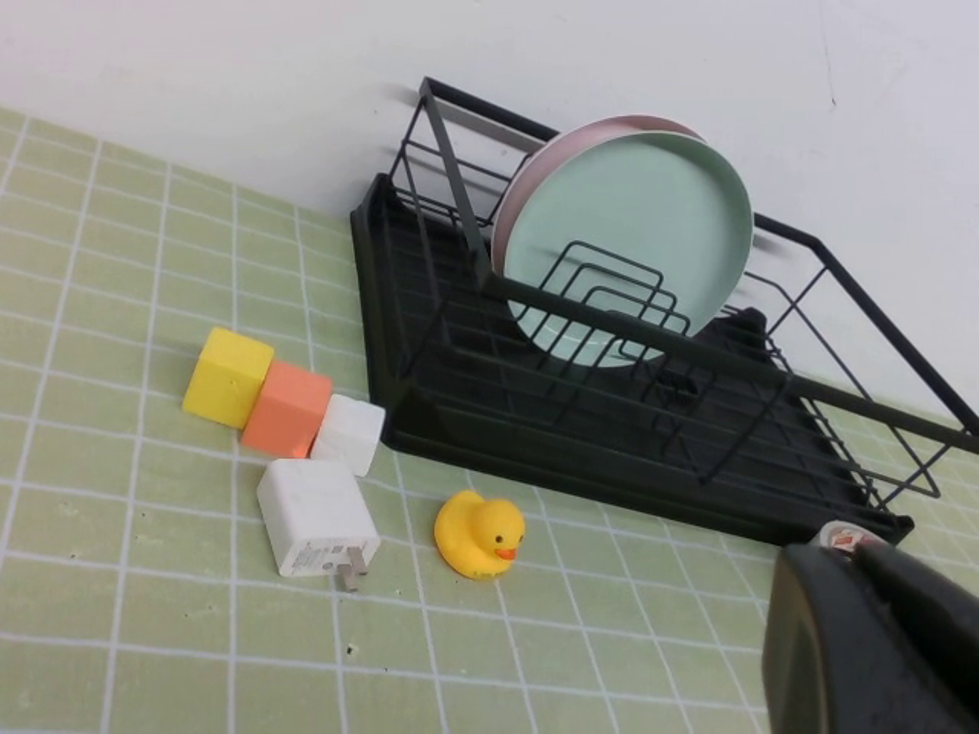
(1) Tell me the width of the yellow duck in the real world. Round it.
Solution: Best guess: 2 inches.
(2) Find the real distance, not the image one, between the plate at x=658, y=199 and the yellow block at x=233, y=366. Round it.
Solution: About 14 inches apart.
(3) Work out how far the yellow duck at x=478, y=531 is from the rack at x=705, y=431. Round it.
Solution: It's about 12 inches.
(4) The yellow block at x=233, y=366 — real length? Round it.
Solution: I'd put the yellow block at x=233, y=366 at 2 inches.
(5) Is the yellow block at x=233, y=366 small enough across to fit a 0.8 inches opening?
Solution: no
